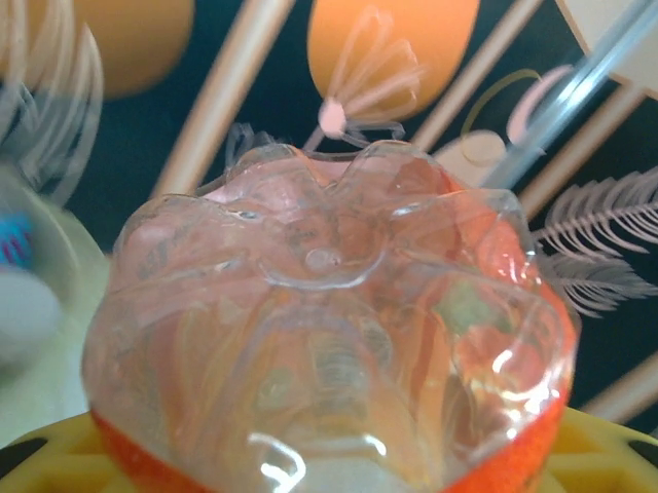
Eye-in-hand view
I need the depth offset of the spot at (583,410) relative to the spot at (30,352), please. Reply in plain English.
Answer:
Relative to the camera, the spot at (583,410) is deeper than the spot at (30,352) by 51 cm.
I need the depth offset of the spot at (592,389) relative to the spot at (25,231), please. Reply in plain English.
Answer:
Relative to the camera, the spot at (592,389) is deeper than the spot at (25,231) by 42 cm.
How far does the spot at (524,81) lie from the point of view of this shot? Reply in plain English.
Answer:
Measured from the camera, the spot at (524,81) is 71 cm away.
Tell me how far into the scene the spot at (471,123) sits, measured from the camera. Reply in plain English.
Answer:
Along the camera's viewing axis, the spot at (471,123) is 71 cm out.
